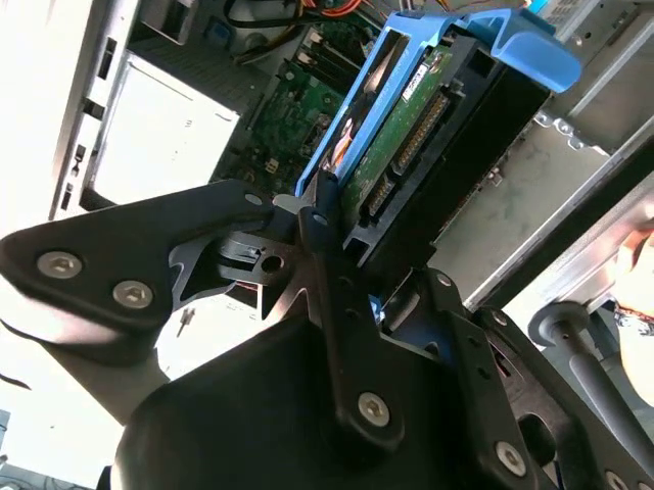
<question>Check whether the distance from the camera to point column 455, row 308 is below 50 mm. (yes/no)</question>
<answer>no</answer>
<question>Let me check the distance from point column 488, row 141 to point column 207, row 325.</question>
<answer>roughly 552 mm</answer>
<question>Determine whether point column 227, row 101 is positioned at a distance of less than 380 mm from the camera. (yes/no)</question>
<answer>yes</answer>
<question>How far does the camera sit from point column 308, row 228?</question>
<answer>roughly 112 mm</answer>
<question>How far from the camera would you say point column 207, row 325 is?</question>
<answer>roughly 591 mm</answer>
